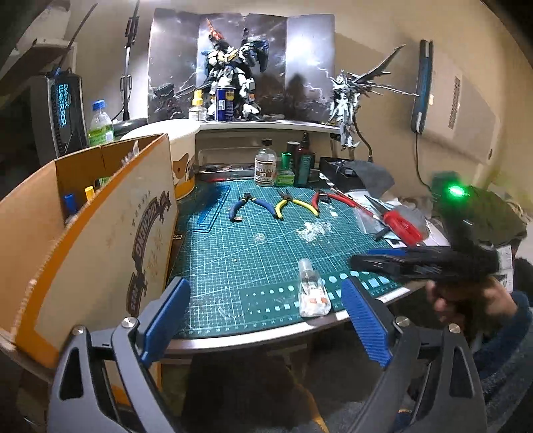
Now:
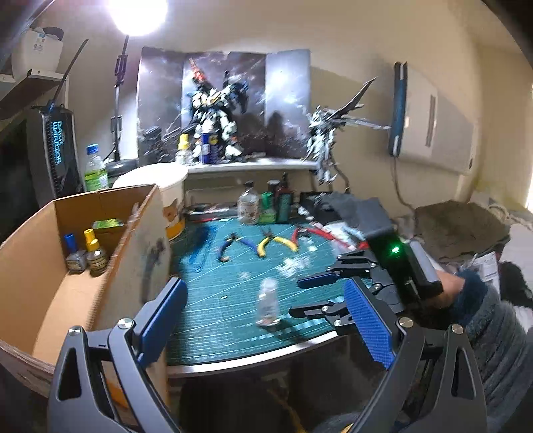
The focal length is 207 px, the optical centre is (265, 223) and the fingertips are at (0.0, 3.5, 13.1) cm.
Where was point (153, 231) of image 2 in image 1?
[157, 179]
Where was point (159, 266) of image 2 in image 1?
[163, 223]
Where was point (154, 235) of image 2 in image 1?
[157, 186]
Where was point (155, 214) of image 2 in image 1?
[160, 164]
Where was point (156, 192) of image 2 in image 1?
[164, 139]
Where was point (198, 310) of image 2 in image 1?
[205, 274]
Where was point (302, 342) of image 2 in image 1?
[321, 317]
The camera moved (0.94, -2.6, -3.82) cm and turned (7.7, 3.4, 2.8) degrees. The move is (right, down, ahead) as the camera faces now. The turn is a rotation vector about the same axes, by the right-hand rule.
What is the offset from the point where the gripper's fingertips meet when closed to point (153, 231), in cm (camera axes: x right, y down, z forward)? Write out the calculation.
In image 1: (157, 179)
Lens distortion: too large to triangulate
Estimated depth ≈ 26.1 cm
Right of the camera ≈ -15.9 cm
Down from the camera ≈ 1.1 cm
From the fingertips = (right, down, depth) - fingertips = (-15.9, 1.1, 26.1) - (0.0, 3.5, 13.1) = (-15.9, -2.4, 13.0) cm
Between the fingers? no
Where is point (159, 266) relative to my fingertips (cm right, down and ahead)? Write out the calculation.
In image 1: (163, 223)
Lens distortion: too large to triangulate
Estimated depth ≈ 27.4 cm
Right of the camera ≈ -15.8 cm
Down from the camera ≈ 6.4 cm
From the fingertips = (right, down, depth) - fingertips = (-15.8, 6.4, 27.4) - (0.0, 3.5, 13.1) = (-15.8, 2.9, 14.3) cm
Between the fingers? no
